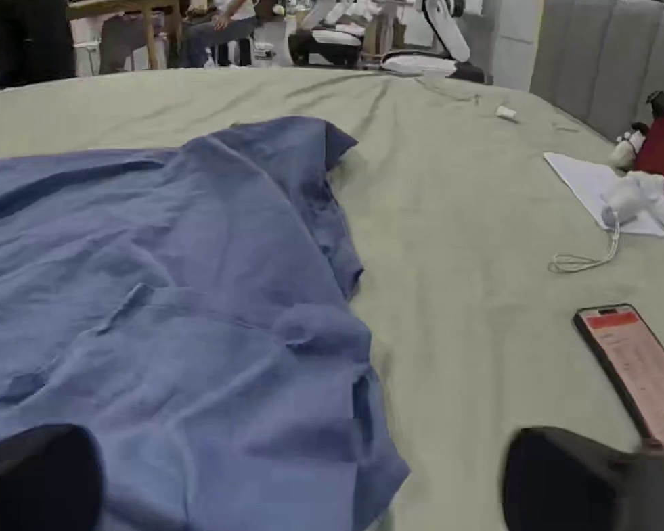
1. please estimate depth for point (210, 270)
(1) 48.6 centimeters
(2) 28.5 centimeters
(2) 28.5 centimeters
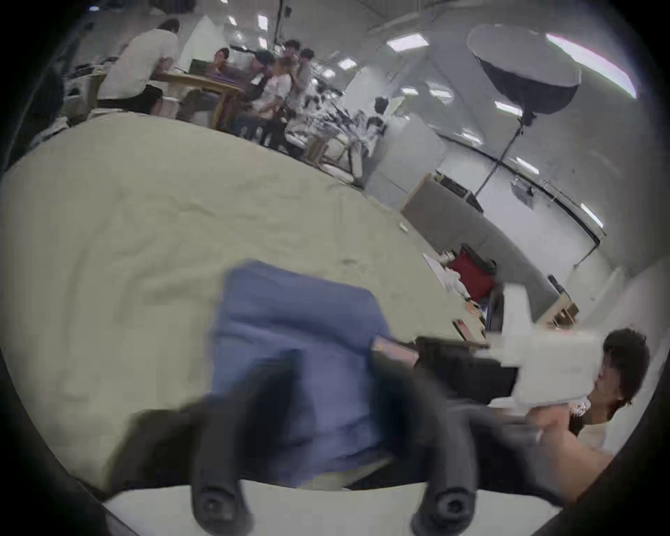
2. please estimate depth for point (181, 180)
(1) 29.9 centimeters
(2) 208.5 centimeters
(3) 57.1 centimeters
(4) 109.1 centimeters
(1) 29.9 centimeters
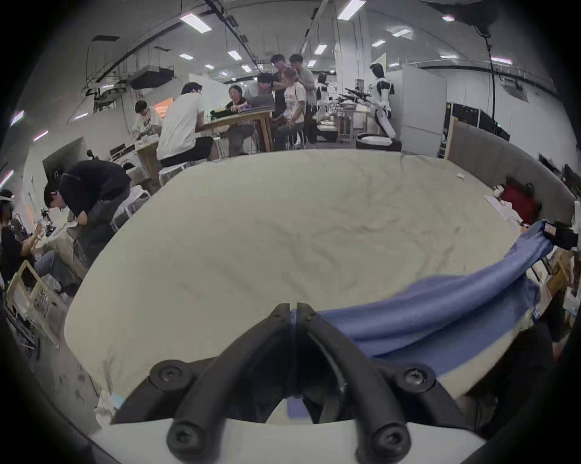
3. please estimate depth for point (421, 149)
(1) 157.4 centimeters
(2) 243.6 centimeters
(2) 243.6 centimeters
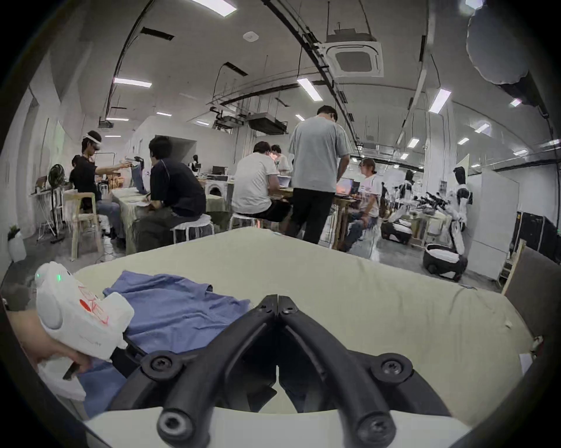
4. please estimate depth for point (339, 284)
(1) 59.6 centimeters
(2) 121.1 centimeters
(1) 59.6 centimeters
